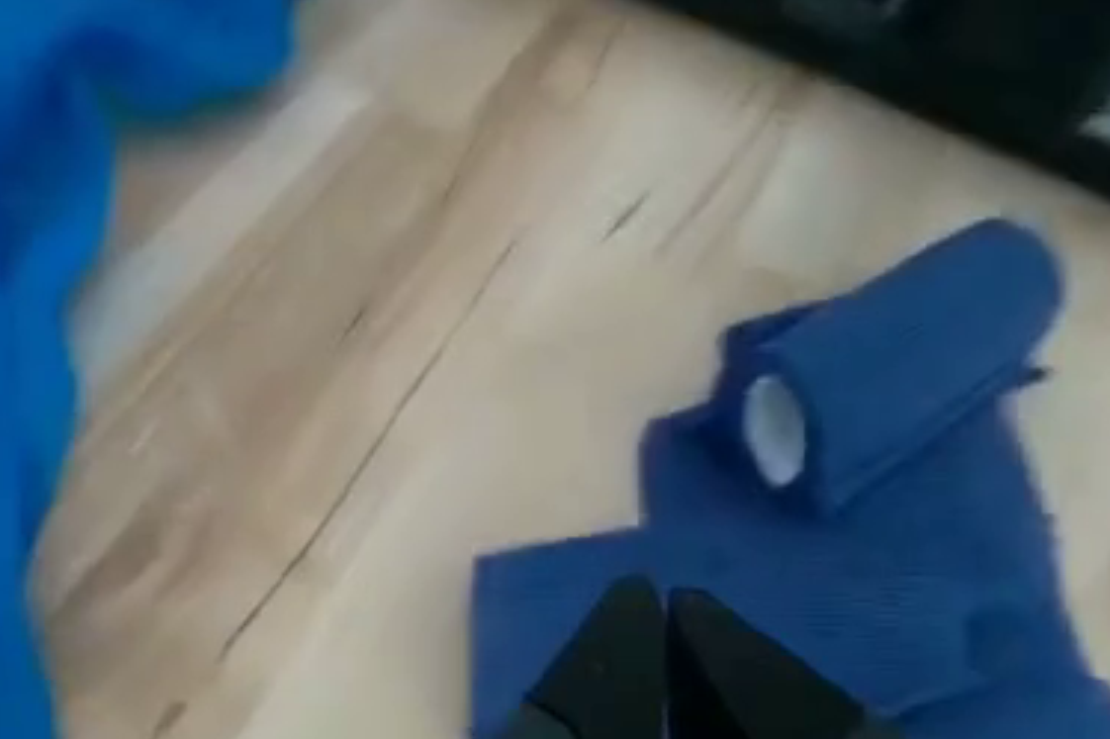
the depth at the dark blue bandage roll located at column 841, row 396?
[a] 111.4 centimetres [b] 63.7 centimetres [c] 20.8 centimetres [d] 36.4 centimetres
[c] 20.8 centimetres
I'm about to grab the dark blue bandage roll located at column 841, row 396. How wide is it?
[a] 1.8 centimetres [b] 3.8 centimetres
[b] 3.8 centimetres
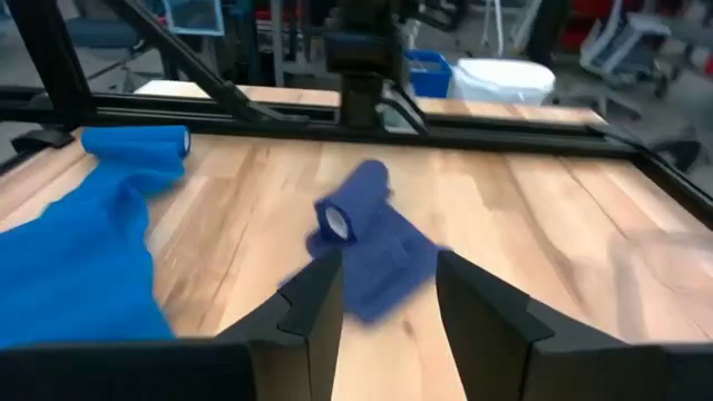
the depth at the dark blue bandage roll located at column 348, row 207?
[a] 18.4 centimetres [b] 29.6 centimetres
[b] 29.6 centimetres
